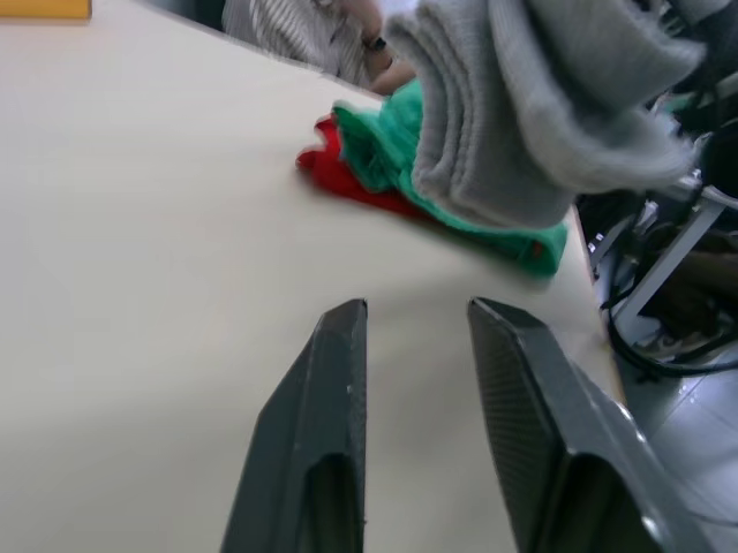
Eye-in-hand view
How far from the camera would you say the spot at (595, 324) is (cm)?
31.5 centimeters.

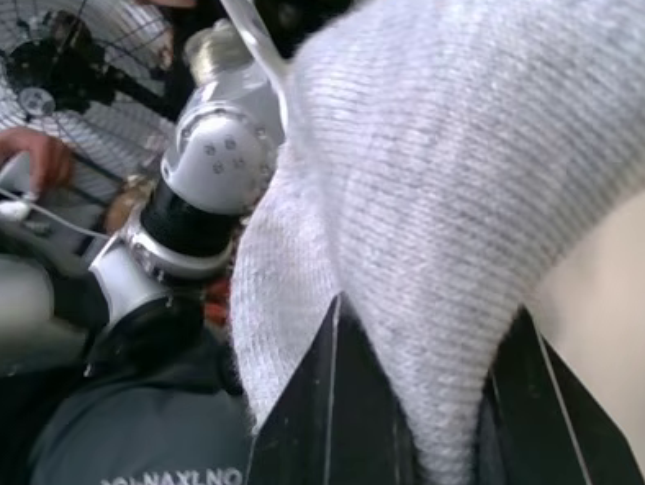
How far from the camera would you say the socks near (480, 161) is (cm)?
5.9 centimeters.

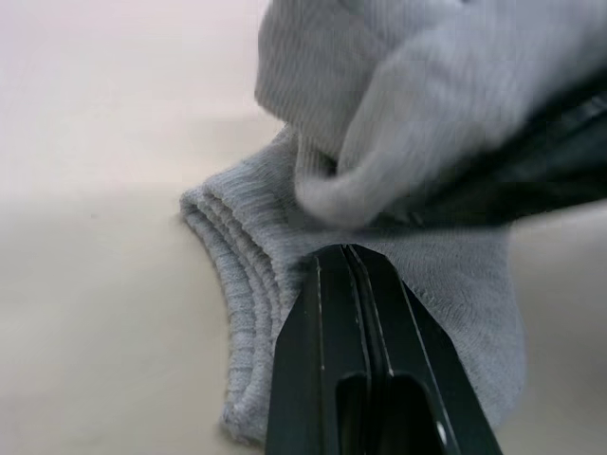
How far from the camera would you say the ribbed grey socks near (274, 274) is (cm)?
9.0 centimeters.

